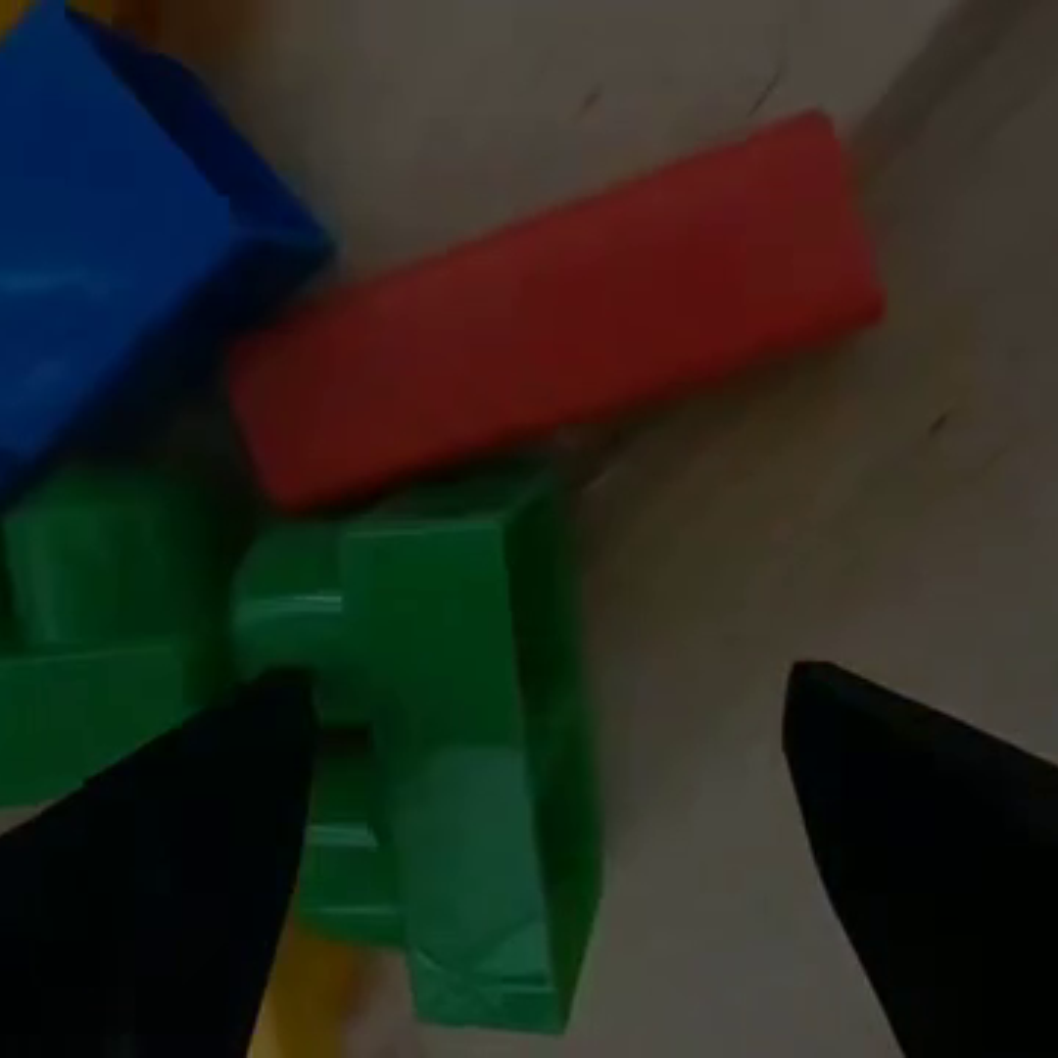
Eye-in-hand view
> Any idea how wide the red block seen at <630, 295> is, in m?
0.025
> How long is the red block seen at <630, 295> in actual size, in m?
0.078
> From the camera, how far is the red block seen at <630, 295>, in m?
0.113
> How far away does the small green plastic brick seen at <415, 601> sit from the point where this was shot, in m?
0.107
